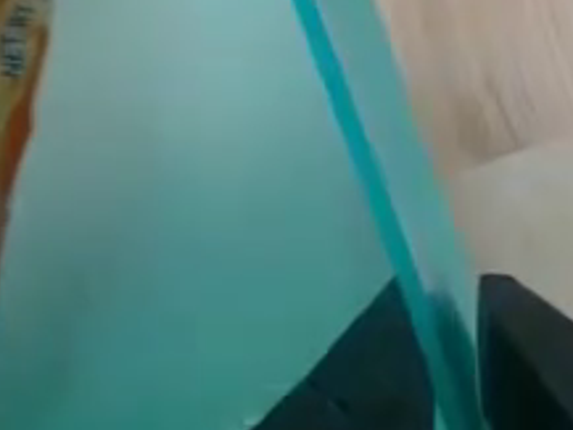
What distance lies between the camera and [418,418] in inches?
2.73

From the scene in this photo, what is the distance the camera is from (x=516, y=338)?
83 millimetres

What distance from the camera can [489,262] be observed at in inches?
5.81

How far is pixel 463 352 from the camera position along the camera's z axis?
0.322 ft

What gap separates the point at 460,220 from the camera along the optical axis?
15.3cm

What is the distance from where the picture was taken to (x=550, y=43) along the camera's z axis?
0.513 ft

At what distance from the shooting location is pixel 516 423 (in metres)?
0.079

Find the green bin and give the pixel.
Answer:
[315,130]
